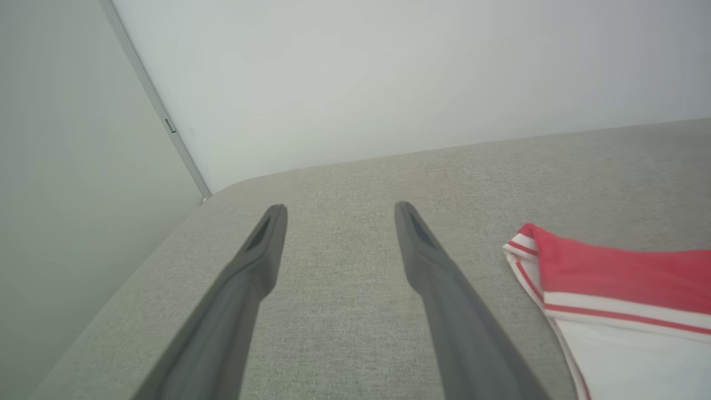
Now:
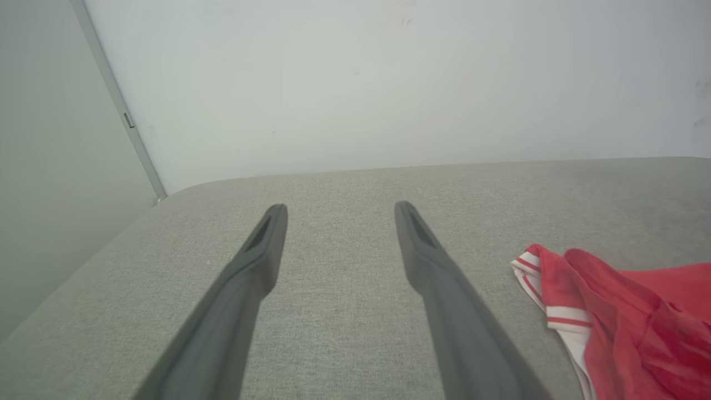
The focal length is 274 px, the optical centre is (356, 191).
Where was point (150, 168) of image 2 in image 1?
[193, 169]
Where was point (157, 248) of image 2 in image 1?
[207, 245]
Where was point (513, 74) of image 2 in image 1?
[561, 36]
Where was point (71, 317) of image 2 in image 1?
[134, 314]
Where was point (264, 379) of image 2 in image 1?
[323, 374]
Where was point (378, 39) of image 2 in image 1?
[408, 14]
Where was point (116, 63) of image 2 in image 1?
[153, 71]
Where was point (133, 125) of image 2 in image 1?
[174, 130]
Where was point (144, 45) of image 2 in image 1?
[177, 50]
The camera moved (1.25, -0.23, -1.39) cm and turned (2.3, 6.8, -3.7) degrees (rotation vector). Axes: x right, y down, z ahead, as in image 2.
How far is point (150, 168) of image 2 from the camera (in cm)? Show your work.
Same point in image 1: (193, 169)
Lens distortion: small
Without the rotation = (193, 169) rotated by (-2.3, -6.8, 3.7) degrees = (148, 166)
Disparity in x = 148 - 150 = -2 px, too small to triangulate
Depth by eye ≈ 71.7 cm
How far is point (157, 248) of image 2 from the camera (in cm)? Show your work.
Same point in image 1: (207, 245)
Lens distortion: small
Without the rotation = (207, 245) rotated by (-2.3, -6.8, 3.7) degrees = (156, 249)
Disparity in x = 156 - 157 = -1 px, too small to triangulate
Depth by eye ≈ 34.4 cm
